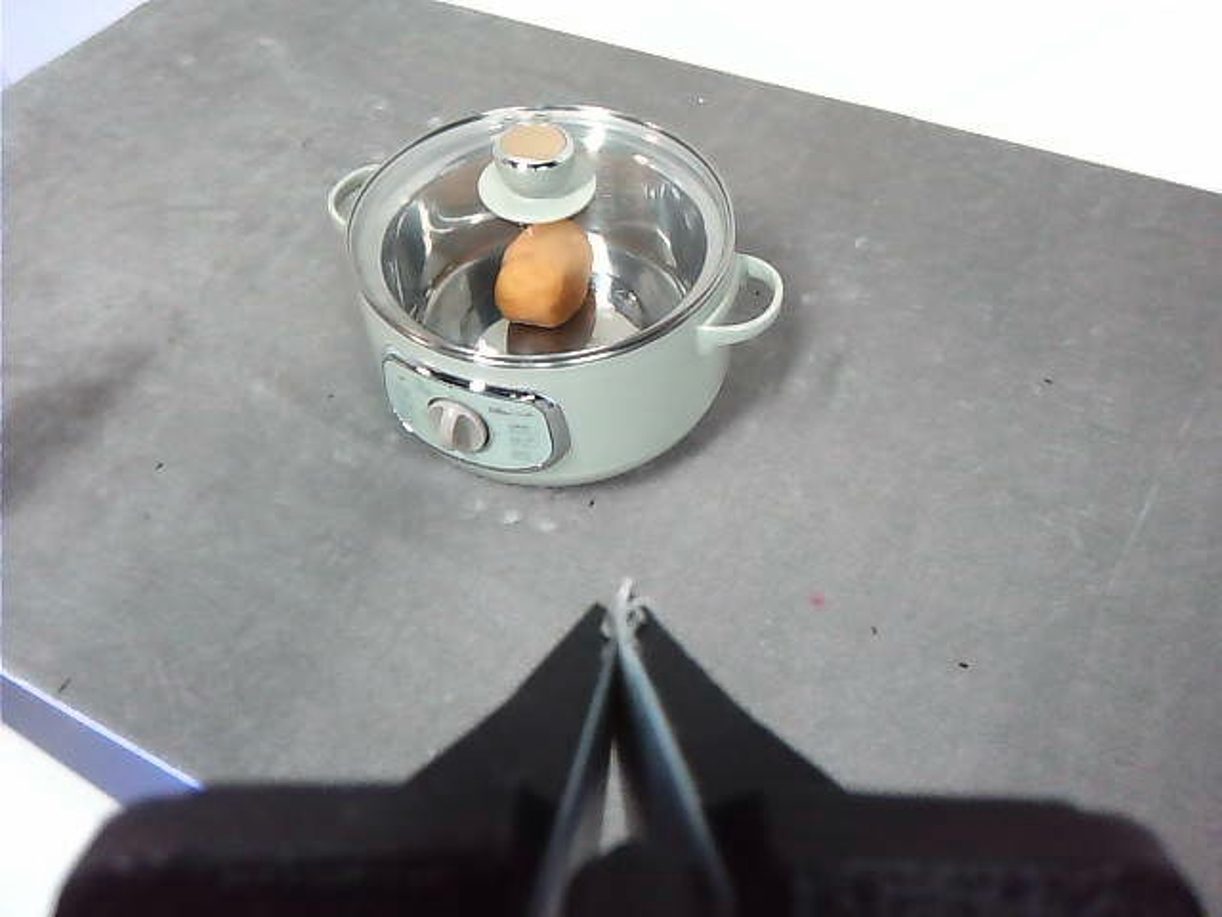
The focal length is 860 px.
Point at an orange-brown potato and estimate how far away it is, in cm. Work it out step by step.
Pixel: (545, 272)
Endpoints: (501, 266), (590, 279)
Size in the image = sqrt((590 - 501)^2 + (279 - 266)^2) = 90 px
Real size ≈ 6.0 cm
Depth = focal length * real size / size in the image = 860 * 6.0 / 90 = 57.3 cm
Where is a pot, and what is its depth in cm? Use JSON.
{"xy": [631, 413], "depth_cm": 51.4}
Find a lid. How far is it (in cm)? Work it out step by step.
Pixel: (631, 182)
Endpoints: (348, 235), (732, 235)
Size in the image = 732 - 348 = 384 px
Real size ≈ 24.1 cm
Depth = focal length * real size / size in the image = 860 * 24.1 / 384 = 54.0 cm
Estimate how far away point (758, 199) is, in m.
0.75
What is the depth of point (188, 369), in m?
0.64
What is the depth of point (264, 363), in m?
0.64
